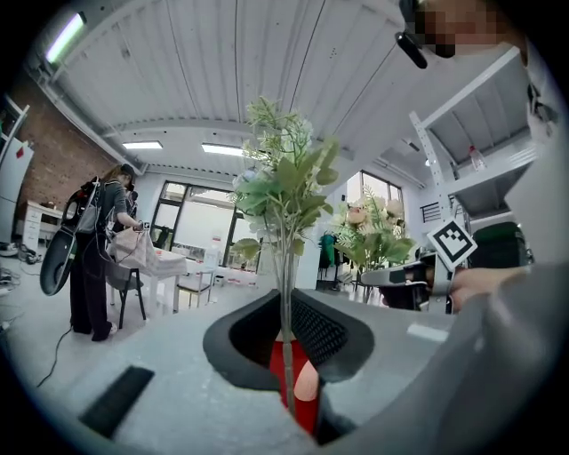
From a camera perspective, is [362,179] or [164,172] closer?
[164,172]

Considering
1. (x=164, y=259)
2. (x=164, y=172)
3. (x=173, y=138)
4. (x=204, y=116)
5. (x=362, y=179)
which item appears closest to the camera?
(x=164, y=259)

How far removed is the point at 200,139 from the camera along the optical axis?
208.2 centimetres

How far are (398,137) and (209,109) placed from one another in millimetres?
2659

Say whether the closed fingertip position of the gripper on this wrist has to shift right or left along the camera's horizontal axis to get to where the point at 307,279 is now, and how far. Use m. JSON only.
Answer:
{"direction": "right", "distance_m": 0.479}

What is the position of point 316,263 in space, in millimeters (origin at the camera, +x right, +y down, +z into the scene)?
(725, 916, 2979)

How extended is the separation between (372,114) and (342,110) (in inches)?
15.73

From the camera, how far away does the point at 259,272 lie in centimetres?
276.6

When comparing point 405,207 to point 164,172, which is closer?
point 164,172

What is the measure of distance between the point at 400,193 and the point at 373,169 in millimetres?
2193

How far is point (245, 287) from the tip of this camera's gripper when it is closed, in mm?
3169

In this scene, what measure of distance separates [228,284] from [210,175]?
289.3cm

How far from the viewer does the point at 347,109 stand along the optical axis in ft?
4.313

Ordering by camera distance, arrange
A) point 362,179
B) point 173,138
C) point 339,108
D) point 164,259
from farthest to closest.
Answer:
point 362,179, point 173,138, point 339,108, point 164,259

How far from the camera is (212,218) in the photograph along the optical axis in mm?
3512

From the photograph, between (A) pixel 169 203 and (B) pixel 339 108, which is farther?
(A) pixel 169 203

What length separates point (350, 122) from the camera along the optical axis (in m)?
1.481

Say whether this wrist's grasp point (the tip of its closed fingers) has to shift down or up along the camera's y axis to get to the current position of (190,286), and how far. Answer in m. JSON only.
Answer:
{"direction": "down", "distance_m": 0.720}

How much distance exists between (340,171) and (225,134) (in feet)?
7.304

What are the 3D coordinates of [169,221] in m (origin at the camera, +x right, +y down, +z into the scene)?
(-3.392, -0.062, 3.210)

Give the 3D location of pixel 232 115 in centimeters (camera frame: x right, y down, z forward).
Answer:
(-79.5, -163.7, 161.2)

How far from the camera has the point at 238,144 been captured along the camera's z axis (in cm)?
224.3

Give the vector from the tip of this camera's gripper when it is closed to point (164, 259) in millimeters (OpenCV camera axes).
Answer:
(-1276, 319, 1000)

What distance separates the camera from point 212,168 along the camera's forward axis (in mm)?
3137

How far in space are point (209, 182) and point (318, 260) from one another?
3630mm

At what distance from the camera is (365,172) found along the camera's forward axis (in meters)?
4.888

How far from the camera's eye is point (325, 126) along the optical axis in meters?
1.656
